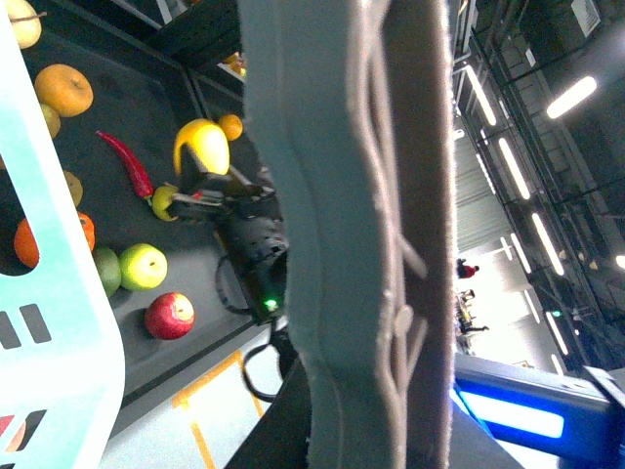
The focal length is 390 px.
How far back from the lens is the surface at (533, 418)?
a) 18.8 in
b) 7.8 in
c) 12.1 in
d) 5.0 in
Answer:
c) 12.1 in
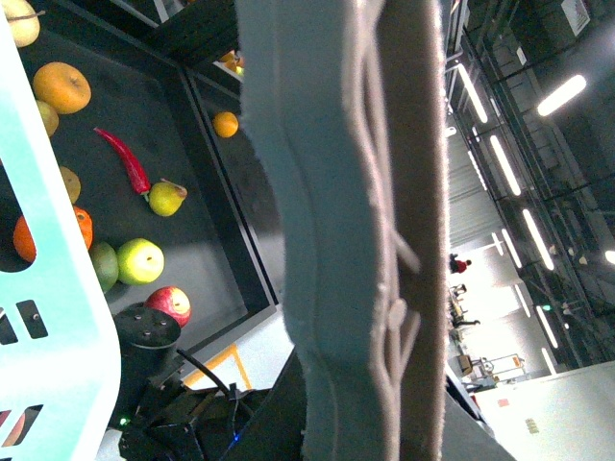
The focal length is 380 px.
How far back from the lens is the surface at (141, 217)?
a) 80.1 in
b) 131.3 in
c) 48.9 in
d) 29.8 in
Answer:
d) 29.8 in
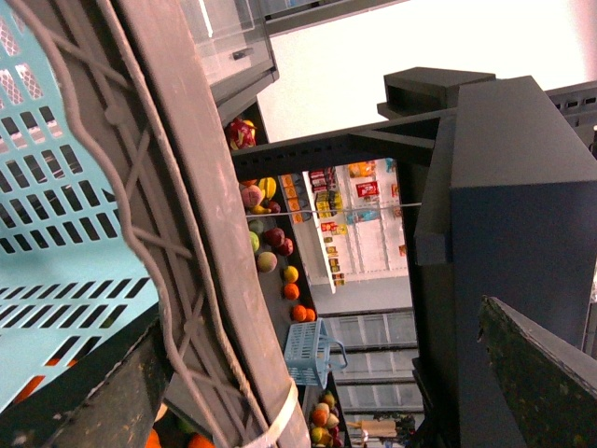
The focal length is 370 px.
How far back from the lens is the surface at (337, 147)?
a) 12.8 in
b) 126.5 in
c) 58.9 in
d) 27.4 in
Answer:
d) 27.4 in
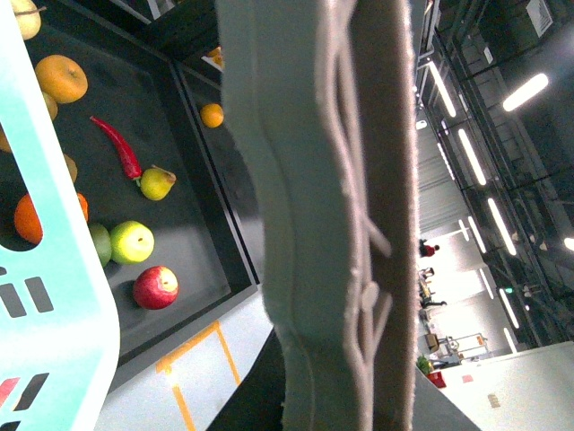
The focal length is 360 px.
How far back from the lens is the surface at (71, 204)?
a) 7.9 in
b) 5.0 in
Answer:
a) 7.9 in
